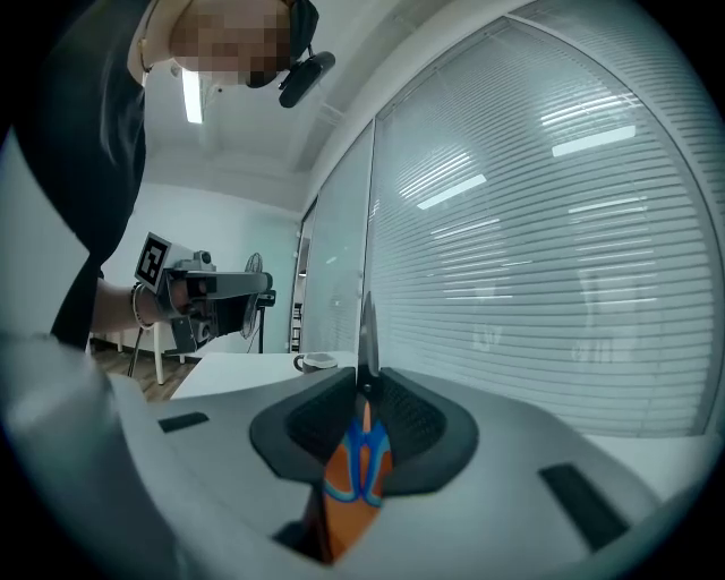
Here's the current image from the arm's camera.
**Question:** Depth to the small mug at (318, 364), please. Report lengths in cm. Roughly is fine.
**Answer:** 42 cm

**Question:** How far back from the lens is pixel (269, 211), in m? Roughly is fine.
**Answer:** 2.20 m

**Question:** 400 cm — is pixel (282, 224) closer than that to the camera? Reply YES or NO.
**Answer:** YES

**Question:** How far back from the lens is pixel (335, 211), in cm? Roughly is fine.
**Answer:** 123 cm

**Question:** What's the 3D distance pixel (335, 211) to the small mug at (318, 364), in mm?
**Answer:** 1127 mm

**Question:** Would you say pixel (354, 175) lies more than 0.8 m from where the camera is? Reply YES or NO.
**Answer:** YES

